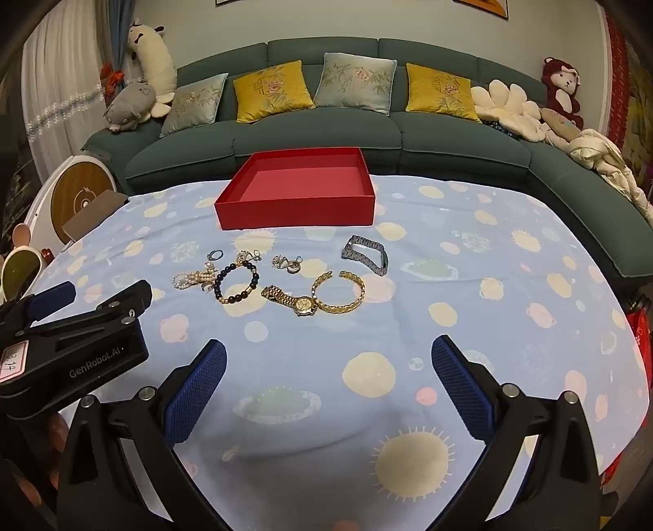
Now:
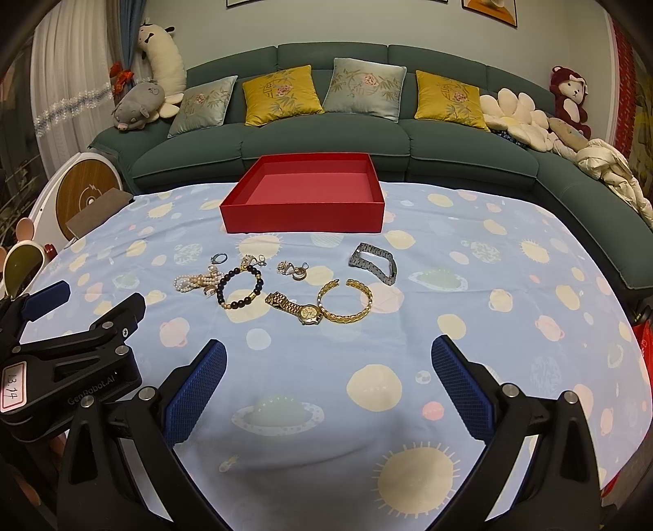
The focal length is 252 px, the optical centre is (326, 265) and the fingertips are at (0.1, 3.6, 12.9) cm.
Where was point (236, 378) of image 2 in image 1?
[235, 369]
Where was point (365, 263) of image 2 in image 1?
[357, 254]
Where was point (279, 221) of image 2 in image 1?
[273, 217]
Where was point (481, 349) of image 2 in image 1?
[473, 338]
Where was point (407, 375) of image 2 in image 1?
[400, 362]
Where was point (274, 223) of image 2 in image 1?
[268, 219]
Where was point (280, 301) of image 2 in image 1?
[276, 294]
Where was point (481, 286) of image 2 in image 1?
[472, 275]
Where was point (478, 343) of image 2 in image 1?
[470, 331]
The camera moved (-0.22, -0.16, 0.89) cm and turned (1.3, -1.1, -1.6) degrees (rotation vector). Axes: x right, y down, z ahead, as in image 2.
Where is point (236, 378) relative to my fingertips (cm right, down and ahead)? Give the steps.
Match in image 1: (235, 369)
Lens distortion: too large to triangulate
Estimated depth: about 20.2 cm
Right of the camera: about -8.3 cm
Down from the camera: about 10.3 cm
From the fingertips = (right, down, depth) - fingertips = (-8.3, 10.3, 20.2) - (0.1, 3.6, 12.9) = (-8.4, 6.7, 7.3) cm
Is that point where the fingertips would close? no
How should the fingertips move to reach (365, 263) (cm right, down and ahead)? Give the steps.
Match in image 1: (357, 254)
Lens distortion: small
Without the rotation = (357, 254) rotated by (-1.3, 1.1, 1.6) degrees = (362, 261)
Parallax in x = 362 - 365 = -3 px, too small to triangulate
Estimated depth: about 30.9 cm
Right of the camera = (x - centre x) * depth / focal length = (365 - 326) * 30.9 / 252 = 4.8 cm
Down from the camera = (y - centre y) * depth / focal length = (263 - 265) * 30.9 / 252 = -0.2 cm
From the fingertips = (right, down, depth) - fingertips = (4.8, -0.2, 30.9) - (0.1, 3.6, 12.9) = (4.7, -3.8, 18.0) cm
Is that point where the fingertips would close? no
